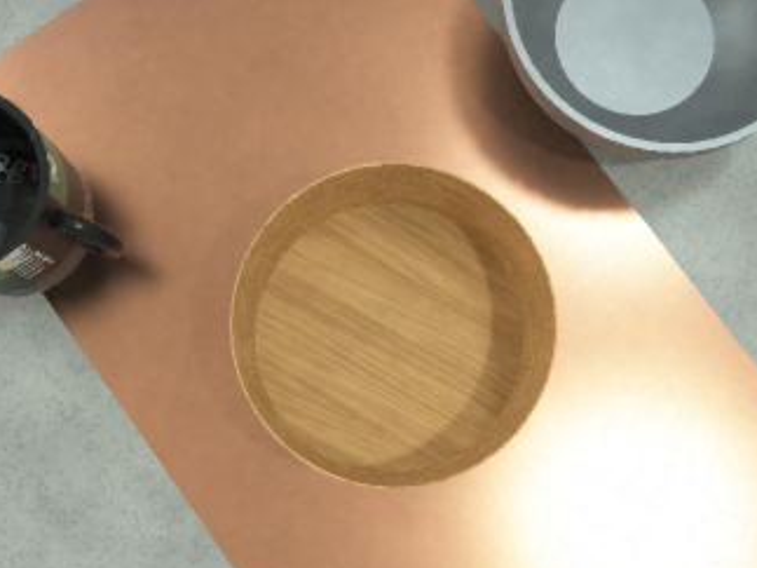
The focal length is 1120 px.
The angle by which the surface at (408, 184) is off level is 87°.
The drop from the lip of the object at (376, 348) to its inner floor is 7.4 centimeters.
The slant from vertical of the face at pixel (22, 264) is 1°.
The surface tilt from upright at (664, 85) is 90°.
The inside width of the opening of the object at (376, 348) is 15.4 centimeters.
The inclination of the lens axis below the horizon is 82°.
